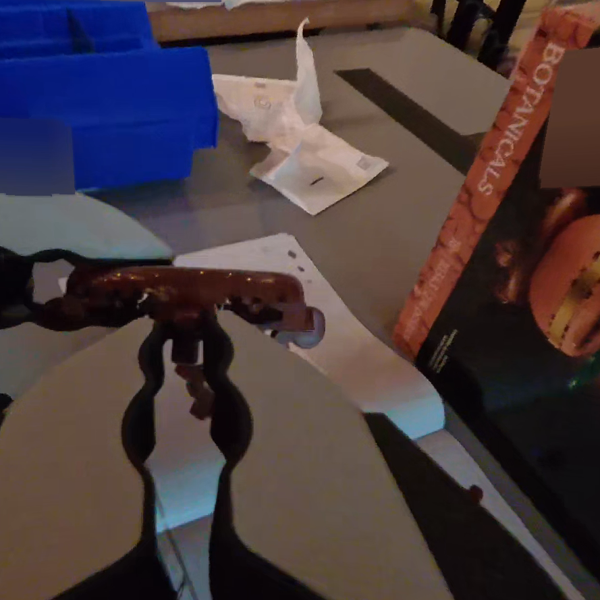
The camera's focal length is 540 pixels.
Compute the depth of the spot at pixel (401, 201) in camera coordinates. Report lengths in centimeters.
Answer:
50.2 cm.
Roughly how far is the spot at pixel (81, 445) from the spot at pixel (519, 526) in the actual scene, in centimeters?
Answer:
27.1 cm.
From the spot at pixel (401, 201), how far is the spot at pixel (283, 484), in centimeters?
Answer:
44.3 cm.
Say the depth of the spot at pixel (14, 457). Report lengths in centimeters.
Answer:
7.5 cm.
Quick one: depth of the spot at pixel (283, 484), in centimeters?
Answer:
7.9 cm.
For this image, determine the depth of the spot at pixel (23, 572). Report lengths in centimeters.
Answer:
5.9 cm.
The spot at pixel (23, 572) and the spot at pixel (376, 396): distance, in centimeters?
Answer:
27.3 cm.
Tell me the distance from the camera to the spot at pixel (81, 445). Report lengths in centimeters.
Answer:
7.9 cm.
